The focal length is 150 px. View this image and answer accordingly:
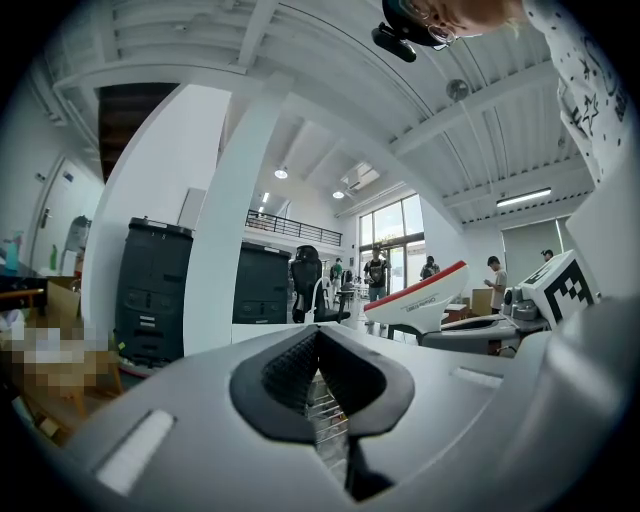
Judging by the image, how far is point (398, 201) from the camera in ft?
18.559

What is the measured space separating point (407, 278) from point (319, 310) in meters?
4.834

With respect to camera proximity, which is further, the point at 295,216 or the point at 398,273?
the point at 295,216

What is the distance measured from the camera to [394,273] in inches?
214.01

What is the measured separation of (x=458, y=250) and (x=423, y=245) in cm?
121.6

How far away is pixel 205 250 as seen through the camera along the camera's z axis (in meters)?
0.540

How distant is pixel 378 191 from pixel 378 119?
4.880 metres

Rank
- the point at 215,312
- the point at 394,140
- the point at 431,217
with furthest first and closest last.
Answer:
1. the point at 431,217
2. the point at 394,140
3. the point at 215,312

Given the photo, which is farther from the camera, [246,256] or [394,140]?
[394,140]

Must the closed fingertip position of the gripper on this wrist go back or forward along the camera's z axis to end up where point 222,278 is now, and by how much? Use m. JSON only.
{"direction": "forward", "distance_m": 0.455}

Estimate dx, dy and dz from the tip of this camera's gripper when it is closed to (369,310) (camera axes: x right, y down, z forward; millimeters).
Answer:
(62, 32, 91)

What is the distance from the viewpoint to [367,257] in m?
6.731

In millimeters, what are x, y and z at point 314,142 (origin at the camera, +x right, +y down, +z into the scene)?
(-222, -3982, 4818)

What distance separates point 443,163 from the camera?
1.739 metres

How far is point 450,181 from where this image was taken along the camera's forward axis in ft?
6.778

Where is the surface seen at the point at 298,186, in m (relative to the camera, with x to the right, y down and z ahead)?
(-1.060, -3.112, 6.876)

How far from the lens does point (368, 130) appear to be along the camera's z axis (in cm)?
139.6

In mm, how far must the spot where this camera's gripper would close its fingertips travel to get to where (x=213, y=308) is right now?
642

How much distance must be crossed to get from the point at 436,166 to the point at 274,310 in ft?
9.599

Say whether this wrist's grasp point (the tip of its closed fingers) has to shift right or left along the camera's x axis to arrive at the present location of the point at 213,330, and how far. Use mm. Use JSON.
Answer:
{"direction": "left", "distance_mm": 456}

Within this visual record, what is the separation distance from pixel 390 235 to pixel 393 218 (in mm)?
723

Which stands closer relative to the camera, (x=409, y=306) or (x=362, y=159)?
(x=409, y=306)

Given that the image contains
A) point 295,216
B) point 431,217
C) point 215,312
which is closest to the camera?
point 215,312

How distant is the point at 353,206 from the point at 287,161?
141.34 inches

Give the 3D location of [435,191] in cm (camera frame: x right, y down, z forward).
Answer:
(215.2, -111.8, 231.4)

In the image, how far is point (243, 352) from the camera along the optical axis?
2.35 inches

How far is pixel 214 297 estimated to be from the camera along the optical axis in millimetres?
536
